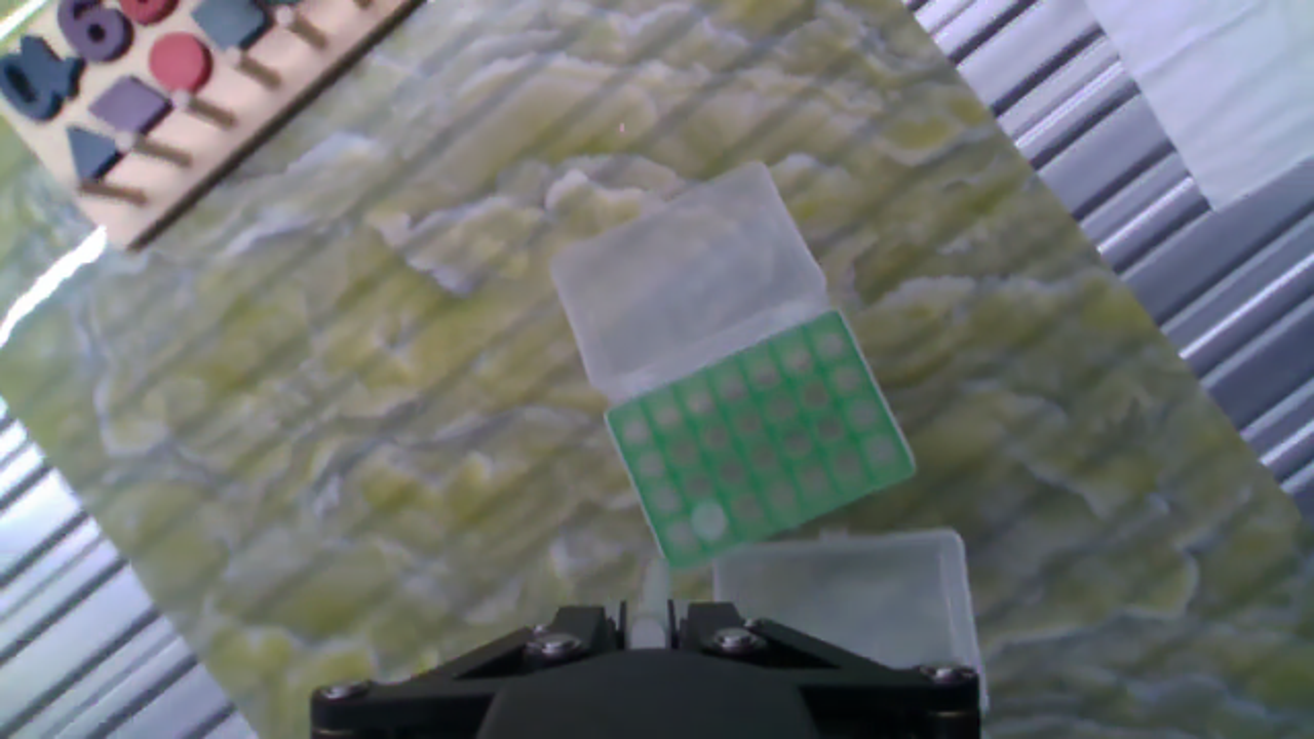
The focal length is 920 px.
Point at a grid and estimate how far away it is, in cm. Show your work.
Pixel: (760, 442)
Opposite edges: (639, 494), (878, 390)
Span in pixels = √((878 − 639)² + (494 − 390)²) = 261 px
True span ≈ 12.2 cm
Distance from the camera = focal length × true span / span in pixels = 920 × 12.2 / 261 = 43.0 cm
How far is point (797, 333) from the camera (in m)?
0.439
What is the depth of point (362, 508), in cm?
59.0
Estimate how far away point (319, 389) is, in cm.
58.8
